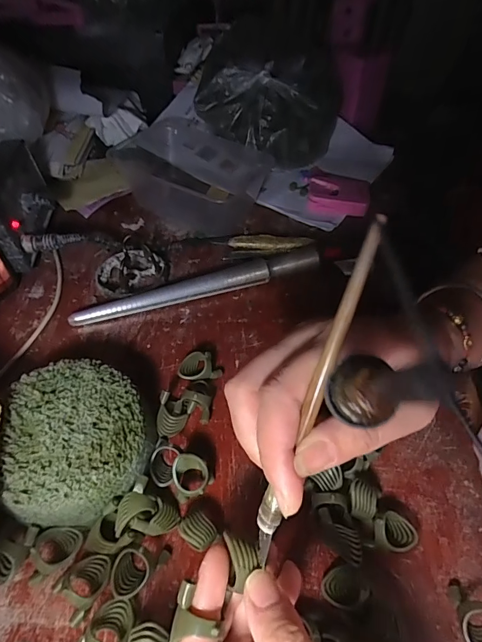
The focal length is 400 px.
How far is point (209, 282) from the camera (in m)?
0.379
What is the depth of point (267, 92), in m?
0.445
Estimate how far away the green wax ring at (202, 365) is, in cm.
33.0
